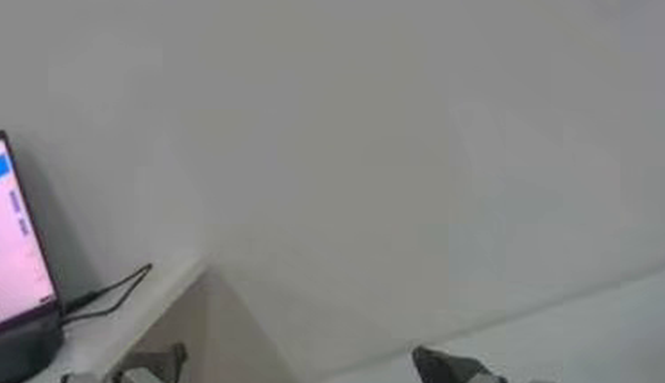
[request] What is the distance between the camera and the point at (356, 174)? Use a full sentence.
[reply] The photo places the point at (356, 174) at a depth of 68.0 centimetres.
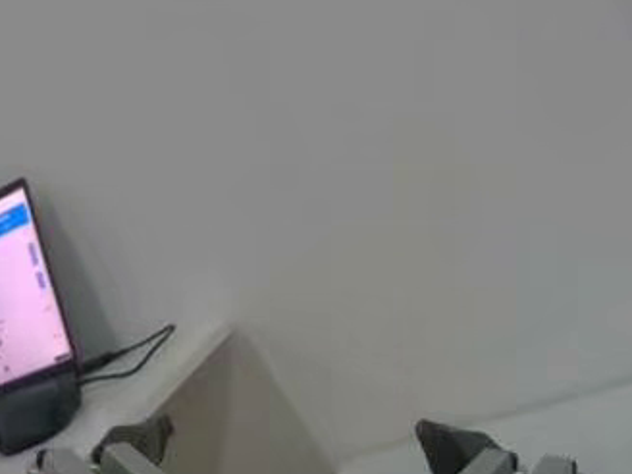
[request] What is the distance between the camera and the point at (45, 81)? Use a full sentence.
[reply] The photo places the point at (45, 81) at a depth of 73.9 centimetres.
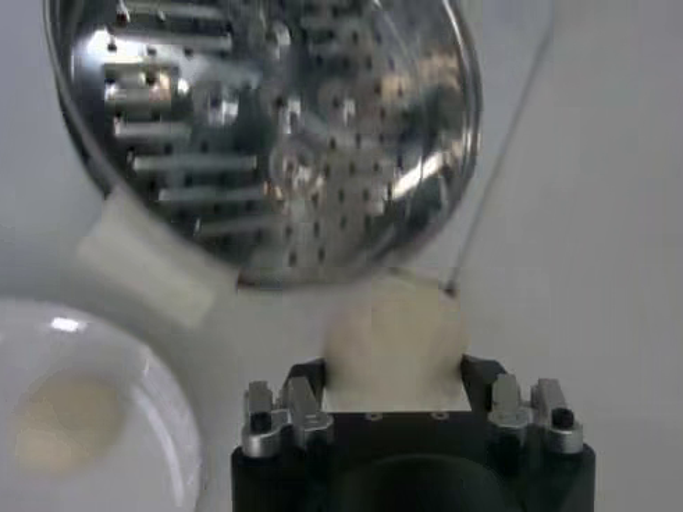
[request] What is the distance between the camera and the point at (175, 54)? Use a full sentence.
[reply] The photo places the point at (175, 54) at a depth of 34.1 centimetres.
